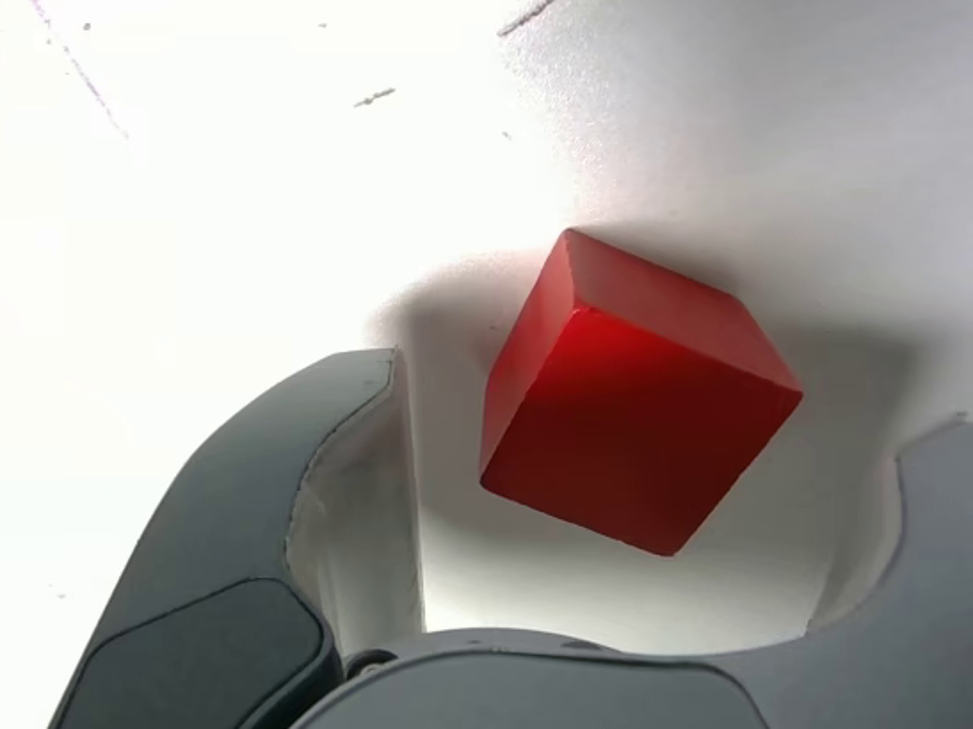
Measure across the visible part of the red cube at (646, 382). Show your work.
Real size ~ 5.3 cm
Opposite edges: (586, 526), (690, 279)
Size in pixels = sqrt((690 - 586)**2 + (526 - 279)**2) = 268 px
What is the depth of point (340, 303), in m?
0.16
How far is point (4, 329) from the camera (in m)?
0.17
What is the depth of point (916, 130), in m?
0.12
